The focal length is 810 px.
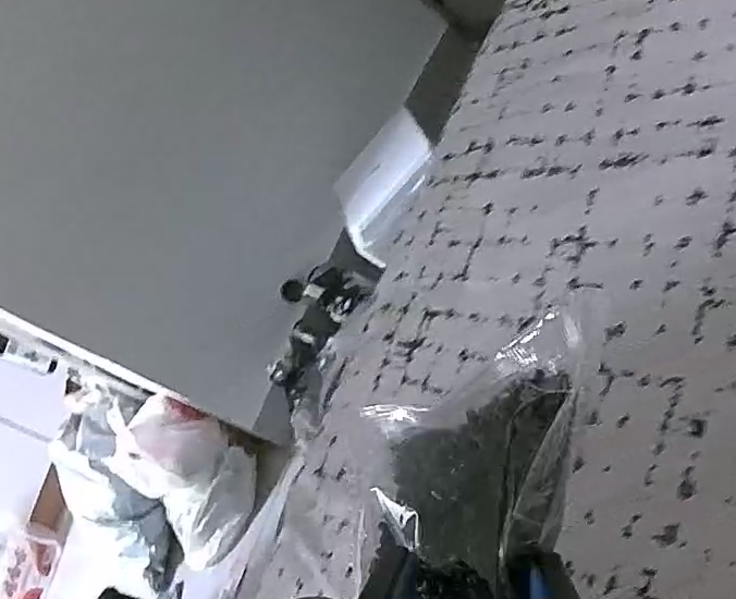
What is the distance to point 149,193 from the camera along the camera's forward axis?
130.2 centimetres

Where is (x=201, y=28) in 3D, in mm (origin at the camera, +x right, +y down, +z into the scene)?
(-291, -463, 1325)

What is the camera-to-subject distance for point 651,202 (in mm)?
349

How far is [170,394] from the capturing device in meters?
1.36

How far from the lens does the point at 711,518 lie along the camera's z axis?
25.9cm

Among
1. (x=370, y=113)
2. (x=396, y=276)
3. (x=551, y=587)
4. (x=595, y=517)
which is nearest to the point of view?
(x=551, y=587)

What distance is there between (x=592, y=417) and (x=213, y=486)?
1.14 metres

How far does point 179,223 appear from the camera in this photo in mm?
1333

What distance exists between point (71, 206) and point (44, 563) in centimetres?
136.6

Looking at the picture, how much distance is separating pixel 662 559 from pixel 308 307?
1103mm

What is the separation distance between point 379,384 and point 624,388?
0.17 meters

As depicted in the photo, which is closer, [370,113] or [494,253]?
[494,253]

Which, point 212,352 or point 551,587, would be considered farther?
point 212,352

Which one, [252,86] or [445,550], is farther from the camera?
[252,86]

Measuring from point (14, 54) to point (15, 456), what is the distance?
1503 mm

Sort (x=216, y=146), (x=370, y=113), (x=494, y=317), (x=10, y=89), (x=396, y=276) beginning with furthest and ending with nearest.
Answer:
(x=370, y=113)
(x=216, y=146)
(x=10, y=89)
(x=396, y=276)
(x=494, y=317)

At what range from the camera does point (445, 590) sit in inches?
4.78

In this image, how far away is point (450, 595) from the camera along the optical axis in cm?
12.1

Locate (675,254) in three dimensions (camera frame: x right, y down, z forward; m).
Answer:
(0.129, -0.021, 0.327)

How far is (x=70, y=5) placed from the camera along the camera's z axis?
3.944 feet

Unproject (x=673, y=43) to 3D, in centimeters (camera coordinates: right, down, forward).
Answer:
(15.1, -13.3, 37.9)

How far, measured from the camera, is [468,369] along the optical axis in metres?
0.41

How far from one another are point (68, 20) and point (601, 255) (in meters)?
1.12
